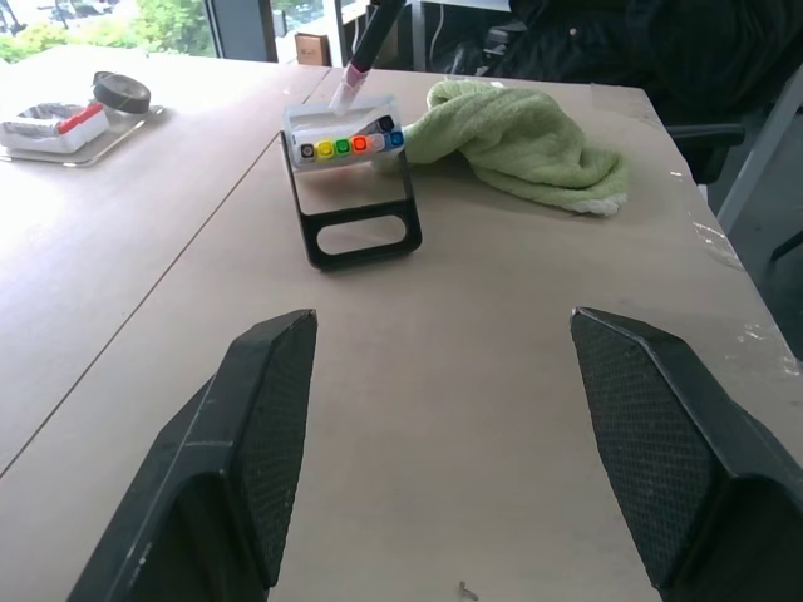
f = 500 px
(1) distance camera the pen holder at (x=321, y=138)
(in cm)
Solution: About 29.0cm.
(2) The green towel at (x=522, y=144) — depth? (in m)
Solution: Roughly 0.376m.
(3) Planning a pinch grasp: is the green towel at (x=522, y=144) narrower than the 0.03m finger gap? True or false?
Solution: false
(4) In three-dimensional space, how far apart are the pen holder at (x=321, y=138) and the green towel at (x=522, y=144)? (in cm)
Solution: Best guess: 16.4cm.
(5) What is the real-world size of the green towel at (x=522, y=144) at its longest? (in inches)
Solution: Best guess, 6.3in.
